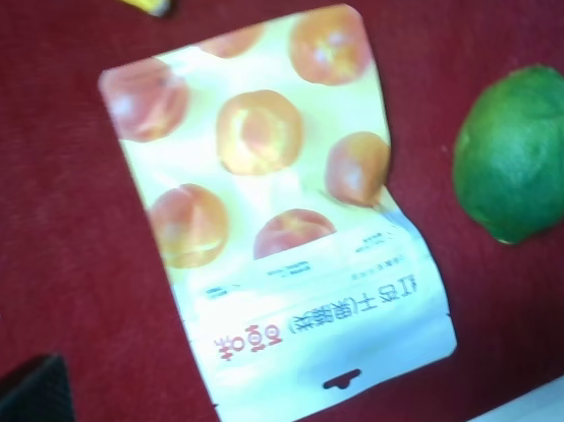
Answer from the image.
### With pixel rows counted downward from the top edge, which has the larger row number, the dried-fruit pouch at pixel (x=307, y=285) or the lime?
The dried-fruit pouch

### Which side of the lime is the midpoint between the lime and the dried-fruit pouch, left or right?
Left

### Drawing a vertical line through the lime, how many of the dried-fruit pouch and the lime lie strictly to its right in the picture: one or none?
None

